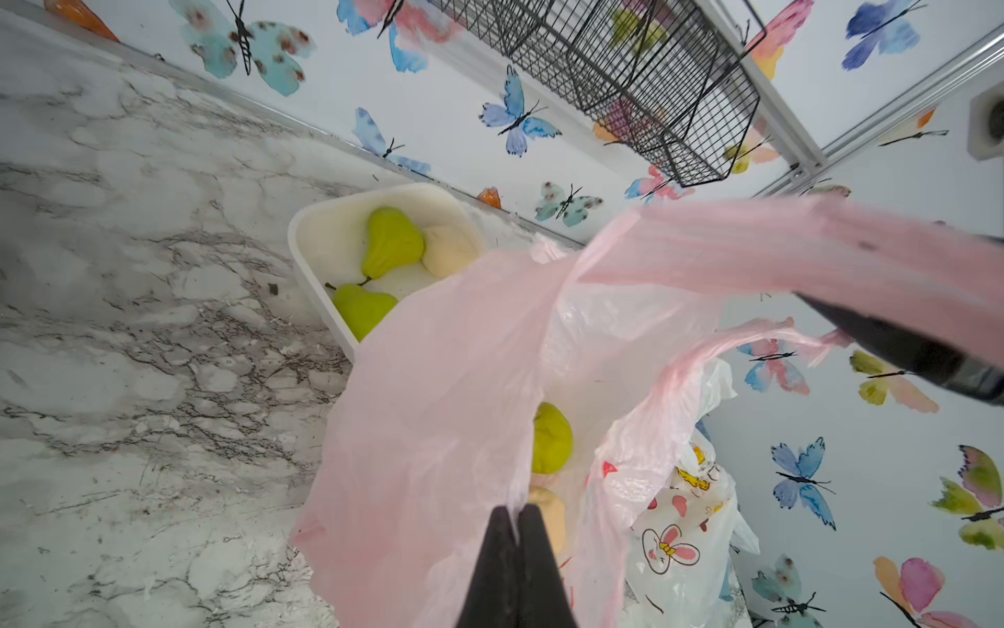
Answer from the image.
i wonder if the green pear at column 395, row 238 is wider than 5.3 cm yes
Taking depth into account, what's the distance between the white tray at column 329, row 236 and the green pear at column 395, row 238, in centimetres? 7.8 cm
